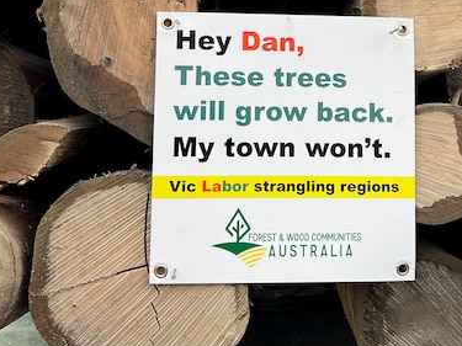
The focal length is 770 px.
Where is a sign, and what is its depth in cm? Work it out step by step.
Location: (282, 148)
Edges: (258, 281), (307, 17)
Apparent size = √((307 - 258)² + (281 - 17)²) = 269 px
True size ≈ 61.6 cm
Distance from the camera = focal length · true size / apparent size = 770 · 61.6 / 269 = 176.3 cm
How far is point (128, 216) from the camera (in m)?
1.69
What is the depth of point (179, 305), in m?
1.67
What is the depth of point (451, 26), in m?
1.85
